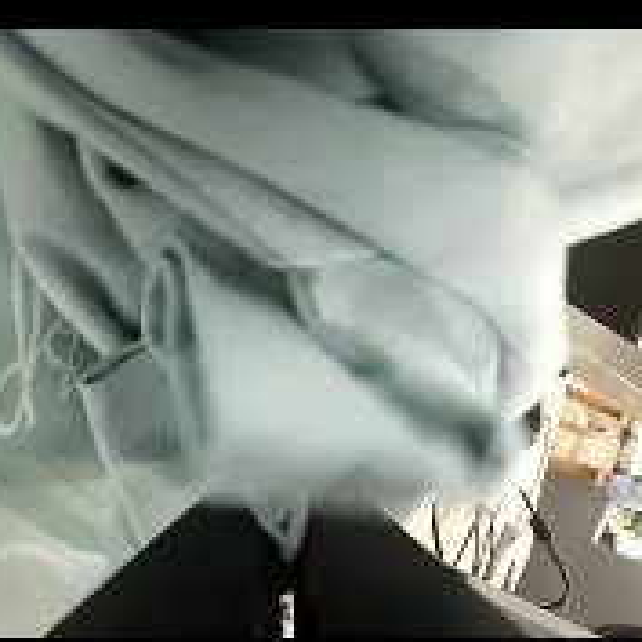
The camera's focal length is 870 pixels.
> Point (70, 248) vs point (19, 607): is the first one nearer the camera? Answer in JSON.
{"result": true}
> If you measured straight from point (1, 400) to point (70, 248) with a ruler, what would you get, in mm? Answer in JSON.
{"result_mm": 41}
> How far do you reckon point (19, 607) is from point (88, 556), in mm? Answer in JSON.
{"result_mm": 23}
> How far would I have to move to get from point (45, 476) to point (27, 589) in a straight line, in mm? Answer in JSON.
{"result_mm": 31}
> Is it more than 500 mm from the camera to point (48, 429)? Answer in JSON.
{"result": false}
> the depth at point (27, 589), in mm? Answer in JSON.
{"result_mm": 206}
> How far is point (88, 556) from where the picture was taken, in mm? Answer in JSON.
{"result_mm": 224}
